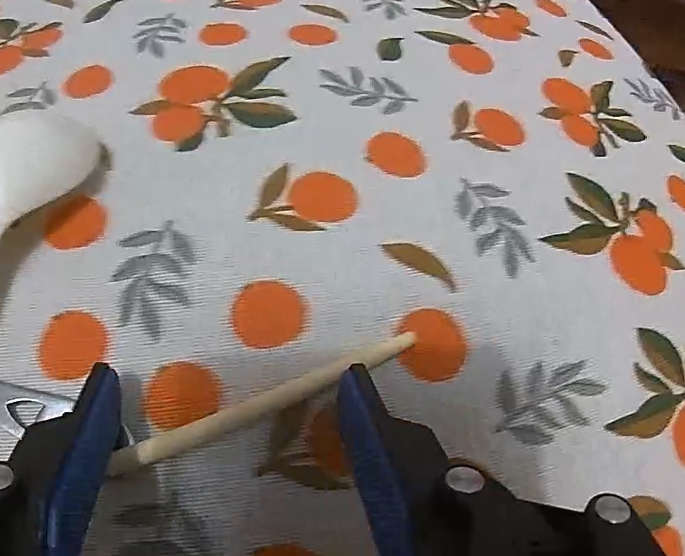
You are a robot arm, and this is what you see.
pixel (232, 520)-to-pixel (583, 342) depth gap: 1.5 inches
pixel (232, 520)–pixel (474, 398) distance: 2.8 inches
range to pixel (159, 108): 7.0 inches
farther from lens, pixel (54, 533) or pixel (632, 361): pixel (632, 361)
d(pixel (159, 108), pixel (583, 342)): 6.6 inches
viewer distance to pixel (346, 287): 5.9 inches
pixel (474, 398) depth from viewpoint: 5.4 inches
